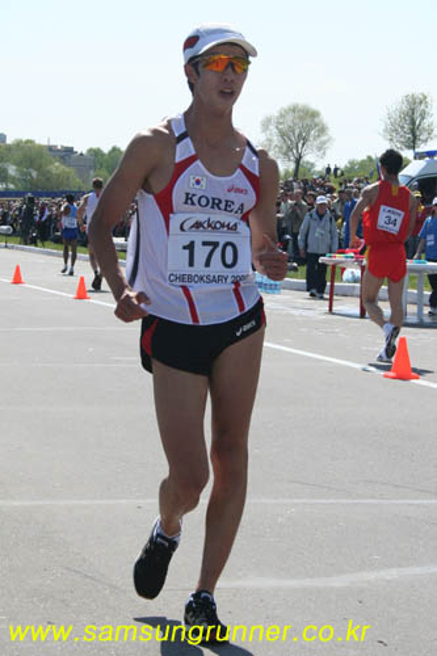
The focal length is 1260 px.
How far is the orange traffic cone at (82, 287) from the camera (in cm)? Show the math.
Edge pixels: (80, 276), (86, 299)
True size ≈ 38.5 cm
Apparent size = √((86 - 80)² + (299 - 276)²) = 24 px
Distance = focal length · true size / apparent size = 1260 · 38.5 / 24 = 2021.2 cm
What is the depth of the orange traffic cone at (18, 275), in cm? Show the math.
Edge pixels: (16, 264), (21, 284)
True size ≈ 38.8 cm
Apparent size = √((21 - 16)² + (284 - 264)²) = 21 px
Distance = focal length · true size / apparent size = 1260 · 38.8 / 21 = 2328.0 cm
